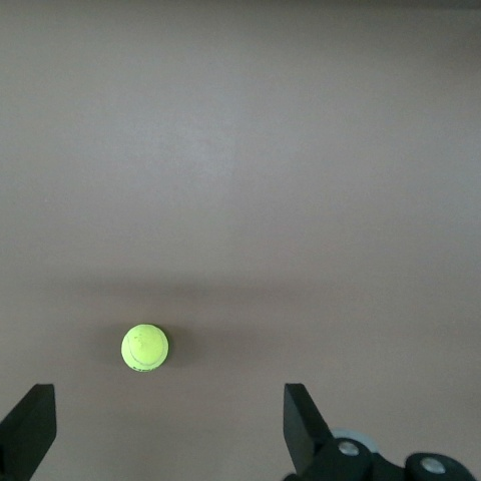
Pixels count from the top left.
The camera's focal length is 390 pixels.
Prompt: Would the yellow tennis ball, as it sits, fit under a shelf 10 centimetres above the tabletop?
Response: yep

